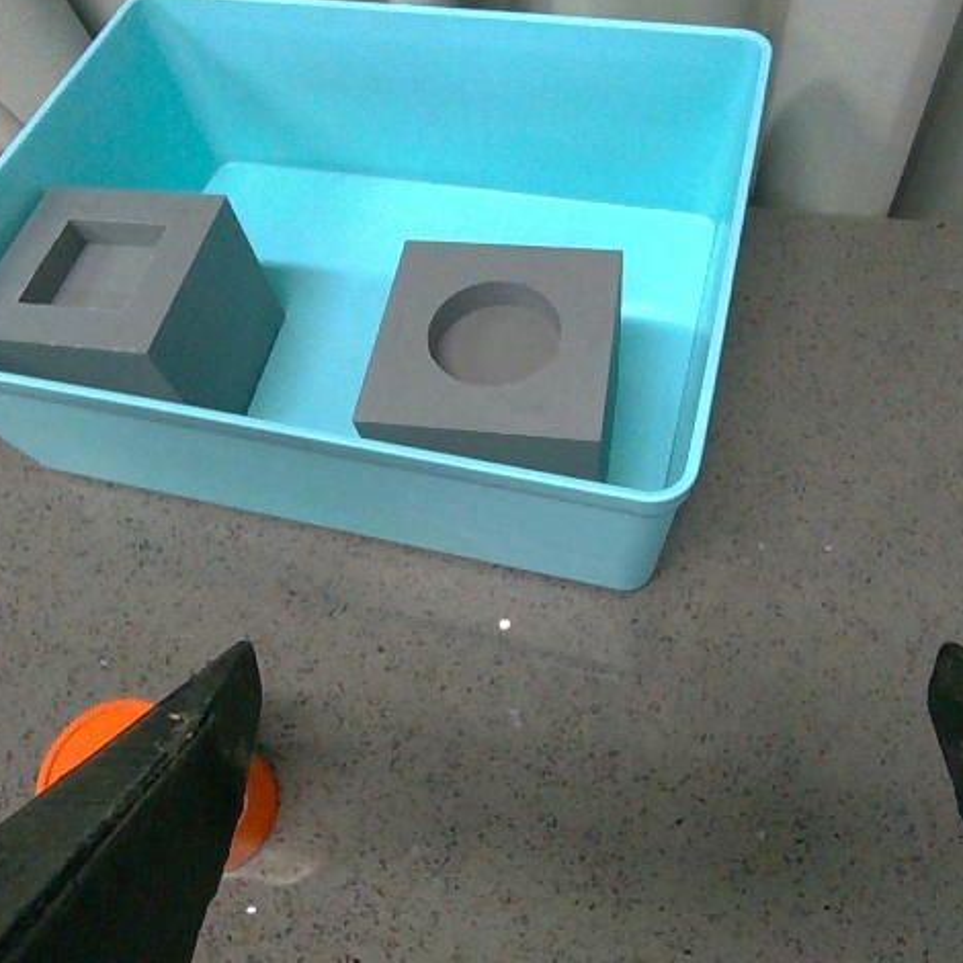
Robot, how far forward along the gripper's axis is the square-recess cube at pixel x=130, y=291 from your fingertips (cm)? Just the number.
=> 27.0
For the next grasp on the square-recess cube at pixel x=130, y=291, shift left or shift right?
=> left
Along the gripper's pointing direction, how far is the fingertip plane from the box at pixel x=357, y=128 (cm)? Just the number.
=> 40.8
